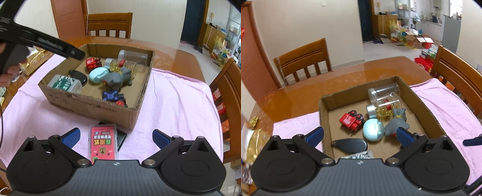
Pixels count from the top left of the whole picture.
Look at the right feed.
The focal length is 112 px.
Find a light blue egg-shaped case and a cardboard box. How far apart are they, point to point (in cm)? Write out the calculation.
Light blue egg-shaped case: pixel (373, 131), depth ≈ 25.2 cm
Cardboard box: pixel (426, 109), depth ≈ 23.7 cm
Difference in the image plane ≈ 14.0 cm
Depth difference = 25.2 − 23.7 = 1.5 cm
Distance = √(difference in the image plane² + depth difference²) = √(14.0² + 1.5²) = 14.1 cm
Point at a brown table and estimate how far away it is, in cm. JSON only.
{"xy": [316, 90], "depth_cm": 45.0}
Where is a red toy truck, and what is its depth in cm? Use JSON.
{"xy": [351, 121], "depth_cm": 27.6}
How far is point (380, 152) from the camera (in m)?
0.240
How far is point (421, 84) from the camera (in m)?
0.405
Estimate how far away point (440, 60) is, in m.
0.452
